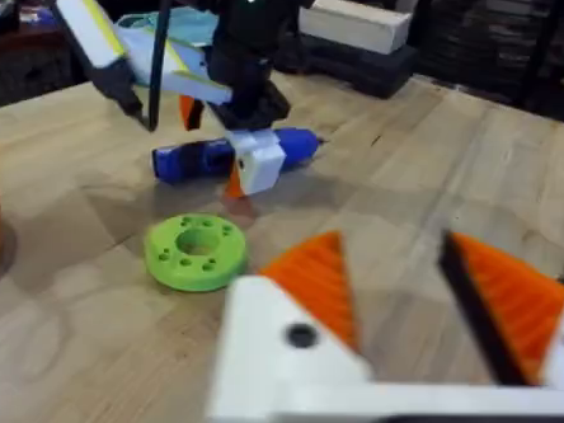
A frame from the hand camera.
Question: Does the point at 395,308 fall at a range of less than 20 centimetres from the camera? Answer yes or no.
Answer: No

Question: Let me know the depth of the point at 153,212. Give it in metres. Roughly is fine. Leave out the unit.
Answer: 0.47

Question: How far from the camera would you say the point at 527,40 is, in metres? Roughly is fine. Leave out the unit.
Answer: 1.47

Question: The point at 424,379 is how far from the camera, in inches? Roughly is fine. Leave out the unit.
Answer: 13

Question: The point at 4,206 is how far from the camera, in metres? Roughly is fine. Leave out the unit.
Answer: 0.45

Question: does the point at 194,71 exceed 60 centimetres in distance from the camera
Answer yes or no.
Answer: No

